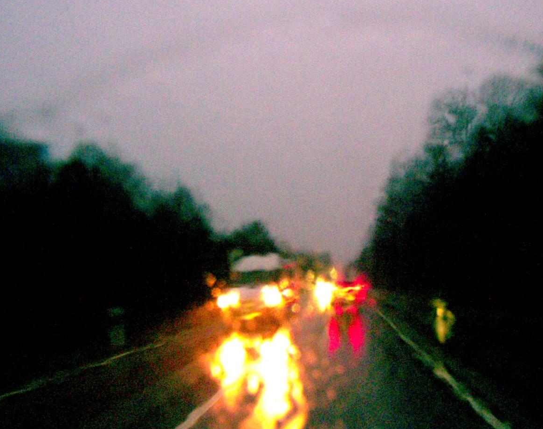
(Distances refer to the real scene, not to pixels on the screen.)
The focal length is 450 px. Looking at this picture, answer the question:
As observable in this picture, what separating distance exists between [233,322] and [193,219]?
22391 mm

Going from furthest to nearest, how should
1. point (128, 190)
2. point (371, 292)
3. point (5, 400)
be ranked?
1. point (128, 190)
2. point (371, 292)
3. point (5, 400)

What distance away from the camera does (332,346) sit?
802 inches

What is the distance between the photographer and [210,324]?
694 inches

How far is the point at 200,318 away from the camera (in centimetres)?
1977

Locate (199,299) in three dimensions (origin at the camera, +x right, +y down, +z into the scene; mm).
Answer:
(-5090, 6062, 33132)

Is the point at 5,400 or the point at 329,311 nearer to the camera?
the point at 5,400

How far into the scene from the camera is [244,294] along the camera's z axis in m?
17.3

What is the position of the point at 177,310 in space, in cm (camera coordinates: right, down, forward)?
(-636, 656, 3184)

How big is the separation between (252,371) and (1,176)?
51.2 feet

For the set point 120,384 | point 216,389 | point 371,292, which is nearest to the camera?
point 216,389

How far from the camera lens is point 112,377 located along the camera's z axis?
1167 cm

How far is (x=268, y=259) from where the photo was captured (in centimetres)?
1902

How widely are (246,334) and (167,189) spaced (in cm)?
1322

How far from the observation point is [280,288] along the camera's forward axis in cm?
1749

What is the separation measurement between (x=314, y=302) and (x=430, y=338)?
10495 millimetres

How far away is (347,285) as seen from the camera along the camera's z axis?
20.9 m

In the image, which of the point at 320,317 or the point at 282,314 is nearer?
the point at 282,314

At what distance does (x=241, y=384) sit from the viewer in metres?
6.87

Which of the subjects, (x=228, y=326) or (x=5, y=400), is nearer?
(x=5, y=400)

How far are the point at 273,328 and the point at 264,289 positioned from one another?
1520 millimetres

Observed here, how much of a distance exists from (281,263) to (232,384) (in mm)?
12130

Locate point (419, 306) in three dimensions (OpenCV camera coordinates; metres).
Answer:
(3.67, 2.23, 10.73)
